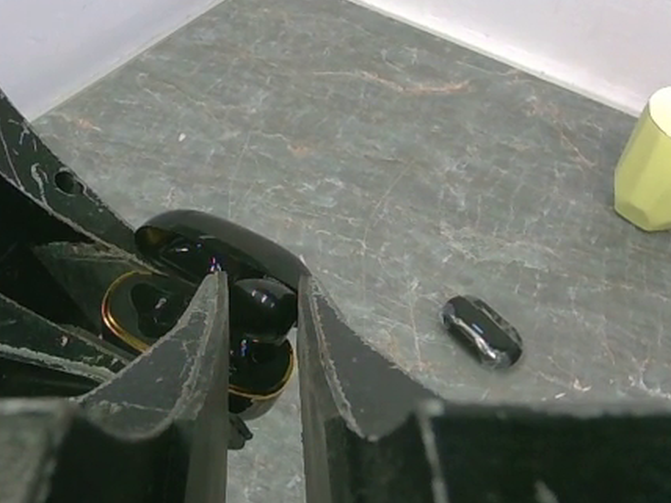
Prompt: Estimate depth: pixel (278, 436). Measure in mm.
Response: Its depth is about 452 mm.

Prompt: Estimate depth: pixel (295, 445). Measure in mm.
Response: Its depth is about 449 mm.

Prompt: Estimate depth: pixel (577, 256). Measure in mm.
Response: Its depth is about 563 mm.

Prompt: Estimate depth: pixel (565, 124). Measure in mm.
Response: Its depth is about 669 mm.

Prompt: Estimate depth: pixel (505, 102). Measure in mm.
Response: Its depth is about 688 mm.

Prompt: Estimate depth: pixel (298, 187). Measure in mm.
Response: Its depth is about 599 mm.

